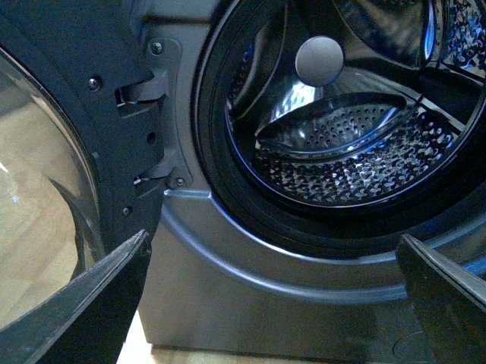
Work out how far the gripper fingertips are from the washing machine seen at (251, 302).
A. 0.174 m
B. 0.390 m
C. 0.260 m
B
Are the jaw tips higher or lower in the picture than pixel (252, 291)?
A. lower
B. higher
B
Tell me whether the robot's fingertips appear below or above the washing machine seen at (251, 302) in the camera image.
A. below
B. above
B
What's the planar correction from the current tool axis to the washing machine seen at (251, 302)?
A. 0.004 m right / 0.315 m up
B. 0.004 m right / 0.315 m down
B
